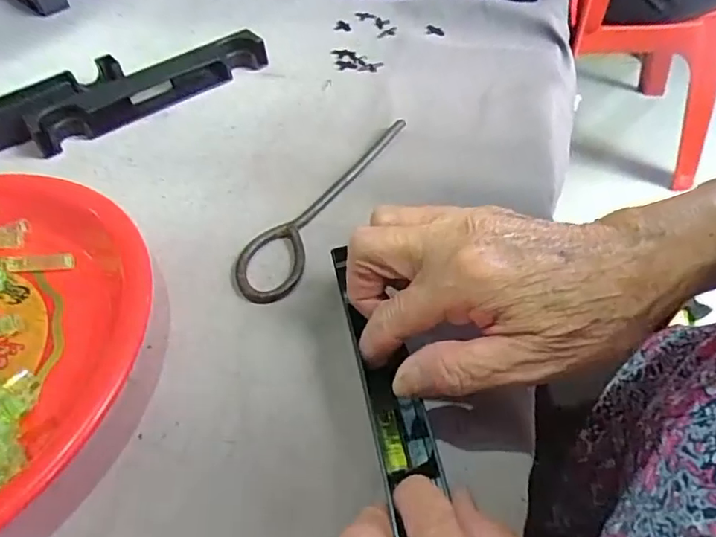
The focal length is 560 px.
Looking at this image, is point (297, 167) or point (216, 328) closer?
point (216, 328)

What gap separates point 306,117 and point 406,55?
0.374 feet

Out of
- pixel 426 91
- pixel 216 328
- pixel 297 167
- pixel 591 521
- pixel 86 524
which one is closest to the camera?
pixel 86 524

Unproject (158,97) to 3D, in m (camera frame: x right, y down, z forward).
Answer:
(-0.166, -0.143, 0.464)

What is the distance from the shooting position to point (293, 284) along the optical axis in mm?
320

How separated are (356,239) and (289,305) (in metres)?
0.08

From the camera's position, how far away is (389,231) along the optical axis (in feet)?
0.81

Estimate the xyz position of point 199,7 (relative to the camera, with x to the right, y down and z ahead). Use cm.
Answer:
(-16.0, -26.4, 56.4)

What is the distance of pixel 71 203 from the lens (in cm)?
35.4

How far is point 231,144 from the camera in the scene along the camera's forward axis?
1.351 ft

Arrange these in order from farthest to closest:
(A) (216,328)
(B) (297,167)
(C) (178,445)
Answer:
(B) (297,167), (A) (216,328), (C) (178,445)

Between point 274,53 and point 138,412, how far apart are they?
1.094 ft

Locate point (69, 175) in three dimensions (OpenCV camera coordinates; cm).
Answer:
(-21.1, -6.8, 40.7)

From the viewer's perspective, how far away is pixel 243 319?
308 millimetres

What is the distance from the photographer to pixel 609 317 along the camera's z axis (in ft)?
0.70

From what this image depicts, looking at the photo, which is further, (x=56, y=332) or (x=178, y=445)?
(x=56, y=332)

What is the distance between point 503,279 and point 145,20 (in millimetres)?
503

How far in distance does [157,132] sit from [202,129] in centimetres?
3.6

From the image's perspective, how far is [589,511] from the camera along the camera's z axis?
34.8cm

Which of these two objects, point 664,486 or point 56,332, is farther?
point 56,332

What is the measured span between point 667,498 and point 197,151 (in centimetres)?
36.1

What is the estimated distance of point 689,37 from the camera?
0.91 m

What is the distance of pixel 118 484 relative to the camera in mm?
251
